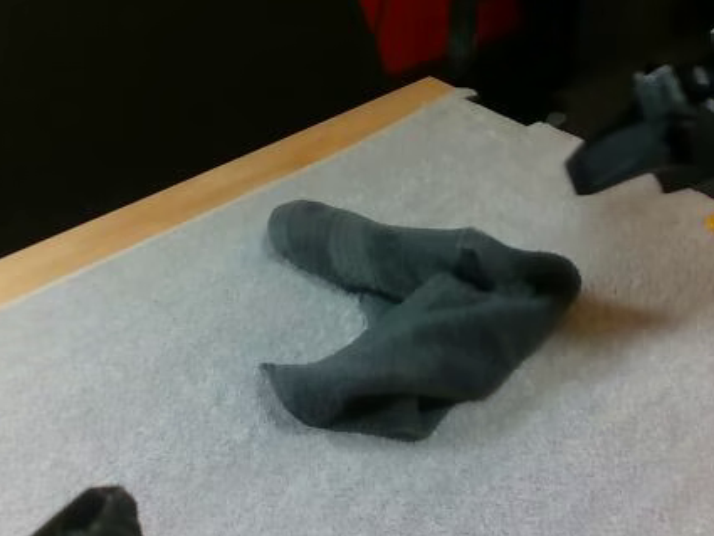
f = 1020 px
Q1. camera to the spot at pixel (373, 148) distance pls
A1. 79.8 cm or so.

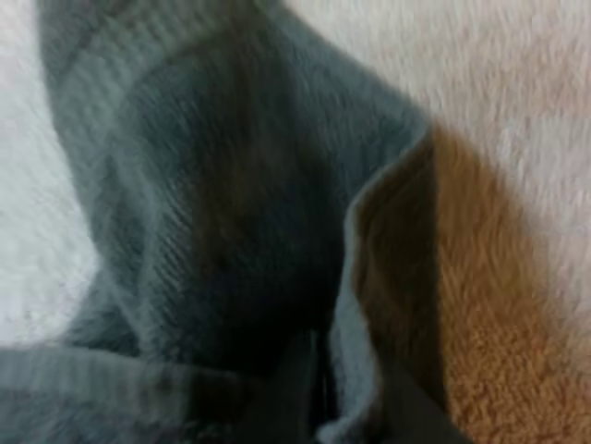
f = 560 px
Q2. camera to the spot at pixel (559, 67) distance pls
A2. 18.9 cm or so.

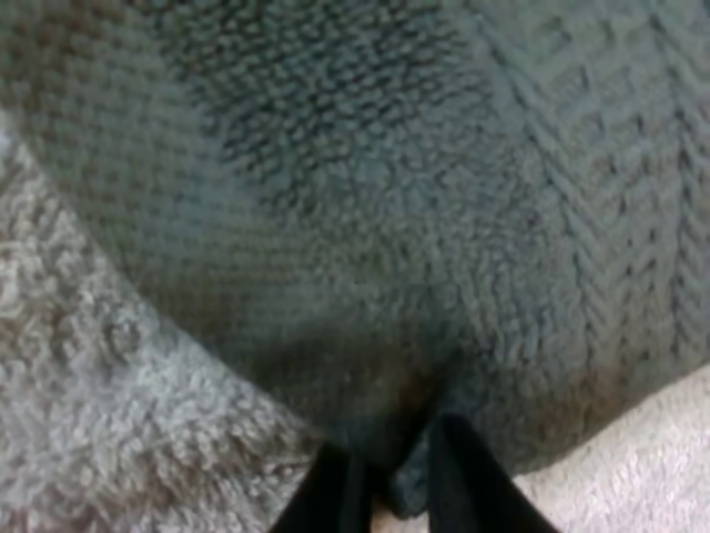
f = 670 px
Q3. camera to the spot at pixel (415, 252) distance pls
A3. 9.6 cm or so.

